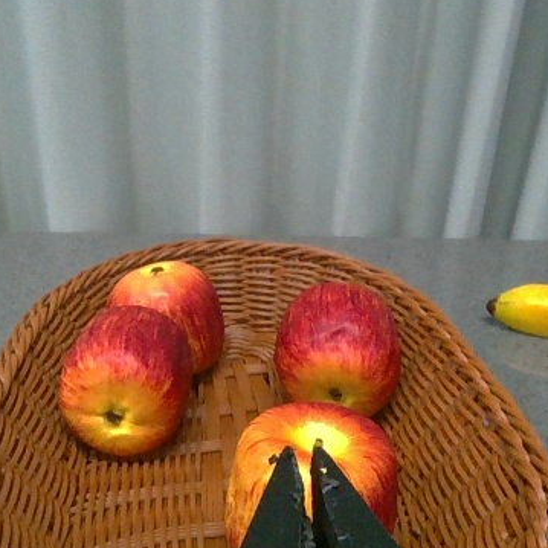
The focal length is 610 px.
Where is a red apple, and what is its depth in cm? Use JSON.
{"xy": [177, 289], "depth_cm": 34.6}
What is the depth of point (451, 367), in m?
0.311
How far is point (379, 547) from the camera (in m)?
0.074
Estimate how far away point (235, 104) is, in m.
0.588
